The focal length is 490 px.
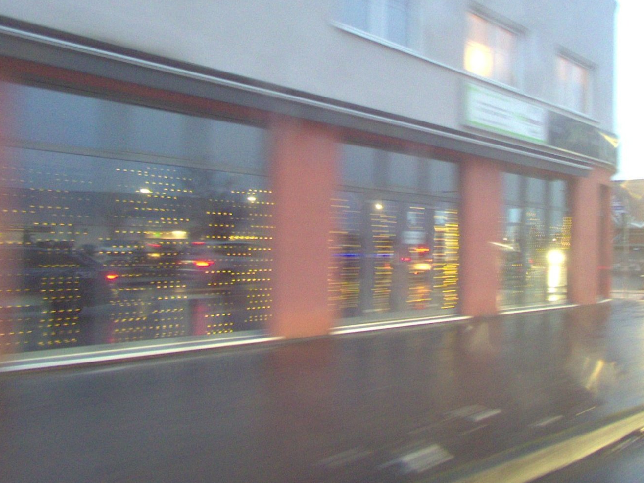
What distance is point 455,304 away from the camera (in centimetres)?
897

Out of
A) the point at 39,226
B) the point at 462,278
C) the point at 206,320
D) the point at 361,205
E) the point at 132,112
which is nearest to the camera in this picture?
the point at 39,226

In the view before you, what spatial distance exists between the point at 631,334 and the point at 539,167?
13.3 feet

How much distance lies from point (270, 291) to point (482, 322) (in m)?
4.35

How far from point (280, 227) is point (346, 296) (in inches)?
77.8

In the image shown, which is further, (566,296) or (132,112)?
(566,296)

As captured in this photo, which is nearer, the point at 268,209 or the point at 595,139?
the point at 268,209

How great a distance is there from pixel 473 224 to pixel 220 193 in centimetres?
607

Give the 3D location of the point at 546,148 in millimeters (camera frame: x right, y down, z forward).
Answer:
(4617, -1834, 9748)

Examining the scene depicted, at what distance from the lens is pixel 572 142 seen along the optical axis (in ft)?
35.0

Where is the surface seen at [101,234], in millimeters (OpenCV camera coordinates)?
(-2429, -69, 5512)

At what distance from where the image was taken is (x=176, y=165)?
5951mm

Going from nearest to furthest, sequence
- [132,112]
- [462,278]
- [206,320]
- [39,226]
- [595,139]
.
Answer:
[39,226] → [132,112] → [206,320] → [462,278] → [595,139]

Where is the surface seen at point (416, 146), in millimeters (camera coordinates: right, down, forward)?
(1613, -1550, 8197)

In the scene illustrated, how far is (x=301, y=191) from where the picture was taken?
6.78 m

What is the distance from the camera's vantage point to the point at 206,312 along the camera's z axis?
6.25m

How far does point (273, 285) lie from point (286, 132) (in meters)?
1.99

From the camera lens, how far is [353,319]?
745 cm

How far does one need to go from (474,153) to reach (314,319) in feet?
14.5

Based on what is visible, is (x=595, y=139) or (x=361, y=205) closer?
(x=361, y=205)

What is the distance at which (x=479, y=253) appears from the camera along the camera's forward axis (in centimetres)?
894

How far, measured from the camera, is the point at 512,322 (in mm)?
8399

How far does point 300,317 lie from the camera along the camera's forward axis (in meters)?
6.71
